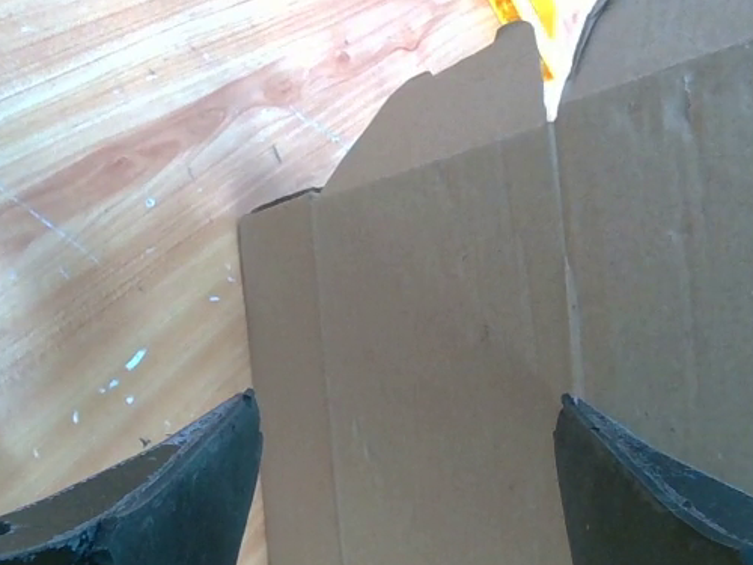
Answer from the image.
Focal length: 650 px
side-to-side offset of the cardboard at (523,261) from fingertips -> 0.027 m right to line up with the cardboard.
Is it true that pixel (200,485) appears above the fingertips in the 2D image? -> Nope.
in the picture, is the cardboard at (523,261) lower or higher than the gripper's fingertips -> In the picture, the cardboard at (523,261) appears higher than the gripper's fingertips.
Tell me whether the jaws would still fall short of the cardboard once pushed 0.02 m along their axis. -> Yep
